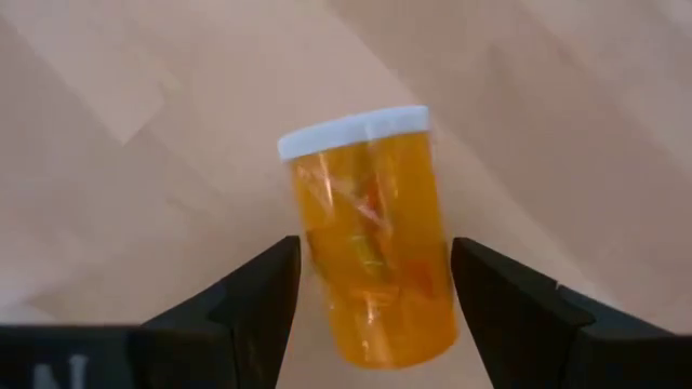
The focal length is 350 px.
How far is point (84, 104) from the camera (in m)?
0.128
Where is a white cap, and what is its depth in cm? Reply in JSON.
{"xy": [351, 129], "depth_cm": 8.9}
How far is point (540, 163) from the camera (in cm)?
11.8
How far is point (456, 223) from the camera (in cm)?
12.0
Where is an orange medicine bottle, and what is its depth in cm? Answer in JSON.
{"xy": [372, 238], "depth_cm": 9.0}
